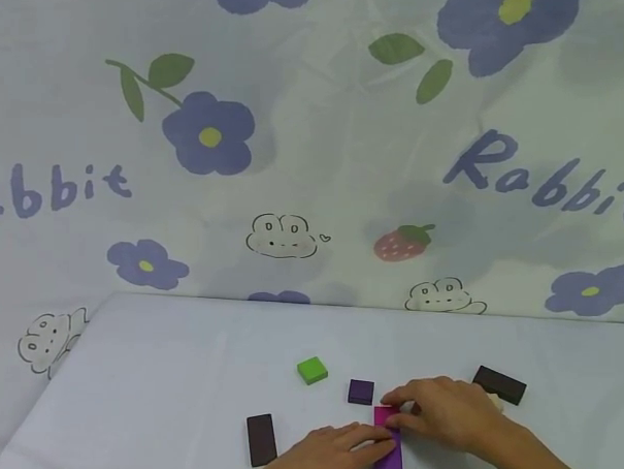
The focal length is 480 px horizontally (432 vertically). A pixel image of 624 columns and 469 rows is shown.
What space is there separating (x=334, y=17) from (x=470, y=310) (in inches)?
19.48

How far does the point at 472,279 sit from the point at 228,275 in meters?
0.35

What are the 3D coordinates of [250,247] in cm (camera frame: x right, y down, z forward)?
(-8.4, 2.0, 65.4)

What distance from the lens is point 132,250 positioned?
69.3 centimetres

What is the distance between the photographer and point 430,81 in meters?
0.46

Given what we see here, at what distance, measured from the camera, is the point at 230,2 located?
0.44 meters

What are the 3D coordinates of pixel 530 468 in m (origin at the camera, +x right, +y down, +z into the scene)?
(0.189, 0.225, 0.400)

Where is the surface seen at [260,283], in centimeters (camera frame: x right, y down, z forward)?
(-7.7, 8.1, 71.3)

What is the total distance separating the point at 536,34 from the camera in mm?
425

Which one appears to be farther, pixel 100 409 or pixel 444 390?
pixel 100 409

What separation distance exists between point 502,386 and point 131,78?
0.58m

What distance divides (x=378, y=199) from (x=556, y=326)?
1.213ft

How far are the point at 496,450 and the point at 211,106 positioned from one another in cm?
46.4

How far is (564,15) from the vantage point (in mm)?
414

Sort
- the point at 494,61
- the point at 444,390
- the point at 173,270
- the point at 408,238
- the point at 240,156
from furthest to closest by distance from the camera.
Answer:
the point at 173,270, the point at 408,238, the point at 240,156, the point at 444,390, the point at 494,61

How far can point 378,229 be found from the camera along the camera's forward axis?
0.60m

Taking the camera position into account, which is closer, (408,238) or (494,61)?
(494,61)

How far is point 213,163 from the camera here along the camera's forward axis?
0.56m

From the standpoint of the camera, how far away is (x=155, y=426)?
22.49 inches

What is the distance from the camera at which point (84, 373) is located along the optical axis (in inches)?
25.32

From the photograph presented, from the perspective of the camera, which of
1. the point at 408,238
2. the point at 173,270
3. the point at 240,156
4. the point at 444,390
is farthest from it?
the point at 173,270

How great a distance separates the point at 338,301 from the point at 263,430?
24.4 centimetres
